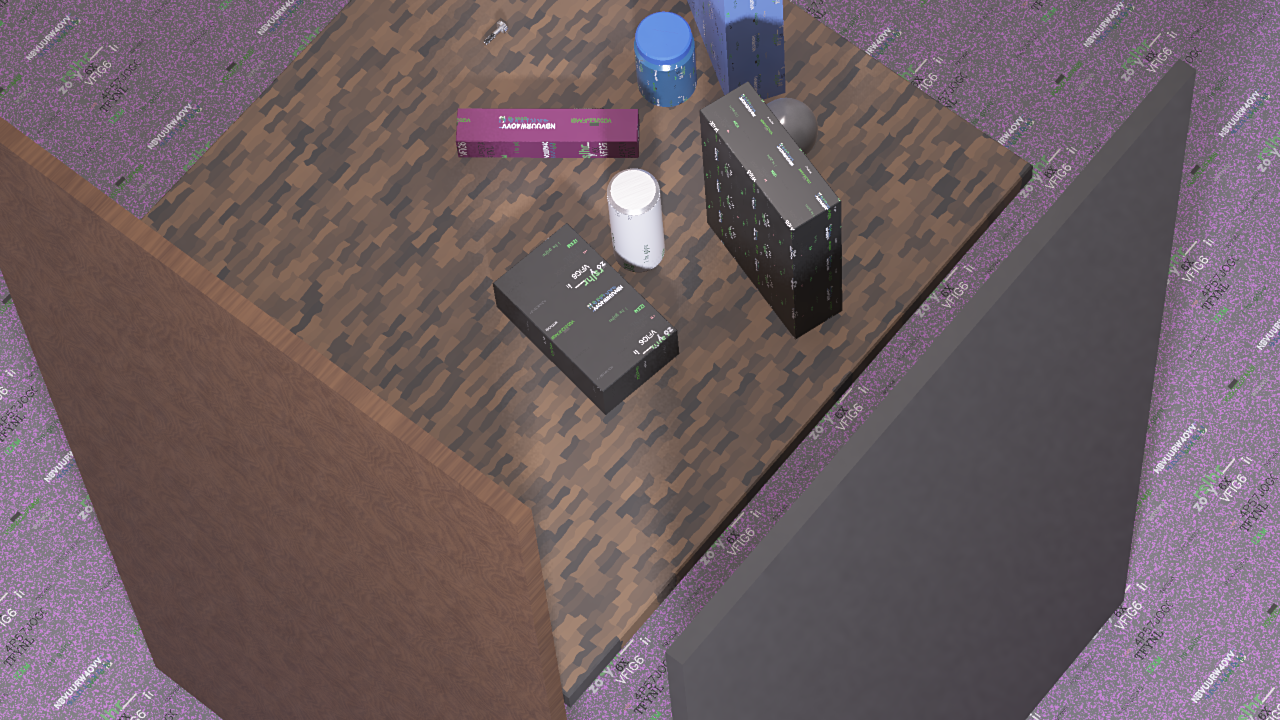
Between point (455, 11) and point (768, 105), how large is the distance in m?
0.368

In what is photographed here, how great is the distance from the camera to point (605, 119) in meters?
4.542

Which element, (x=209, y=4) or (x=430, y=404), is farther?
(x=209, y=4)

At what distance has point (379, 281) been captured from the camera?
14.804 feet

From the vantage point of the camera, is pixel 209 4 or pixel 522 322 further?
pixel 209 4

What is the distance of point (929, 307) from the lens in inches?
216.96

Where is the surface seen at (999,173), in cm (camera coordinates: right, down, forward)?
(37.0, -19.2, 453.4)

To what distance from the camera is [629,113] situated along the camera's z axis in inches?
178.87

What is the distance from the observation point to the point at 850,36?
18.654 ft

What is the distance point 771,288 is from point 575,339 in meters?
0.205

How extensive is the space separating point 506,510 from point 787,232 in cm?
55.0

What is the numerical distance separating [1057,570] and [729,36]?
2.736 ft

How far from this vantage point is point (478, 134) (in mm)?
4541

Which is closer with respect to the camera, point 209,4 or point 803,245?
point 803,245

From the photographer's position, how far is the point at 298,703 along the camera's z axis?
16.290 feet

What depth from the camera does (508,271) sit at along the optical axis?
444.8 centimetres

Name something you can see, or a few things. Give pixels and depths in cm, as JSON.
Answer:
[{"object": "jar", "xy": [665, 59], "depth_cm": 449.5}]

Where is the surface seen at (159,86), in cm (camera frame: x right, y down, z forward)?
(-62.3, -35.4, 570.1)
